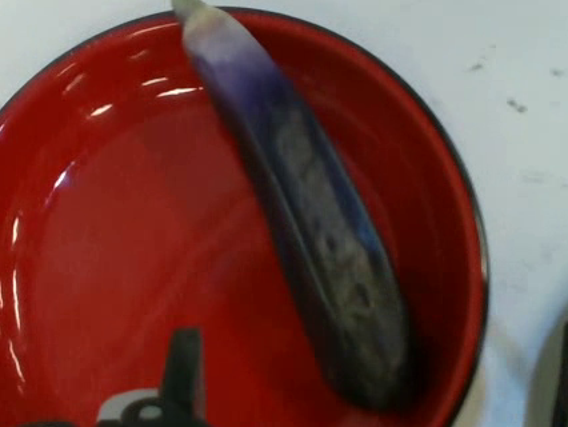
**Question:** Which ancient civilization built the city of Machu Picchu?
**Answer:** The Inca

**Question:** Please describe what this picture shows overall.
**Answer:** A long, dark purple eggplant lies in a shiny red dish with a dark rim, its pale stem end reaching over the edge. The dish sits on a whitish surface with a few dark marks. Part of a dark gripper shows at the bottom, and another object is partly visible at the right edge.

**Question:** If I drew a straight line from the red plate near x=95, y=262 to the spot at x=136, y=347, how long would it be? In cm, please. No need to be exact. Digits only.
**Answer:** 5

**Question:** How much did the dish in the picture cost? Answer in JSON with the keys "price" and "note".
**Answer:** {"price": null, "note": "The price can't be told from the photo."}

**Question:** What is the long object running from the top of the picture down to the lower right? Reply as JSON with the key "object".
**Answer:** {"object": "eggplant"}

